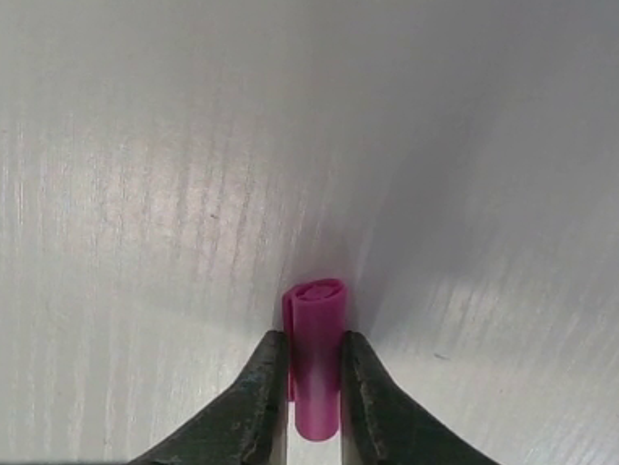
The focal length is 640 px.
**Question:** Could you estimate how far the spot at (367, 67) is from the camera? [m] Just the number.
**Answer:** 0.121

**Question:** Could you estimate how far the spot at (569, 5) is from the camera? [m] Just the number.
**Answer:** 0.112

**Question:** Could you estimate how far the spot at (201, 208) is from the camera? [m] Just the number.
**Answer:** 0.138

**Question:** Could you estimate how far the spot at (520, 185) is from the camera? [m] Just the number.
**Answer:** 0.128

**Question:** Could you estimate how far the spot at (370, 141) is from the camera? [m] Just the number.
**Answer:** 0.127

